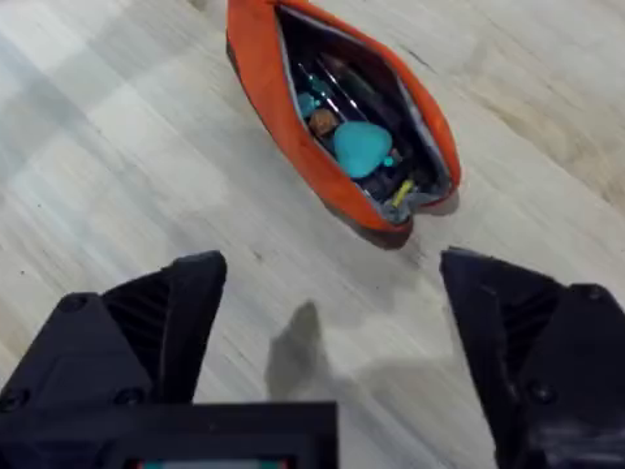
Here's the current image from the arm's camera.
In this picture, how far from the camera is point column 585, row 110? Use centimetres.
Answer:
36.7 centimetres
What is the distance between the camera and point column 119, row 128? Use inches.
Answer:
16.4 inches
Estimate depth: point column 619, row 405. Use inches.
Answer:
3.7 inches
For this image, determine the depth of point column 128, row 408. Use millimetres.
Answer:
106 millimetres
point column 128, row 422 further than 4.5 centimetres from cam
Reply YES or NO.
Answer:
YES
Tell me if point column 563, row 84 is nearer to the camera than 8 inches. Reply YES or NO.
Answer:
NO
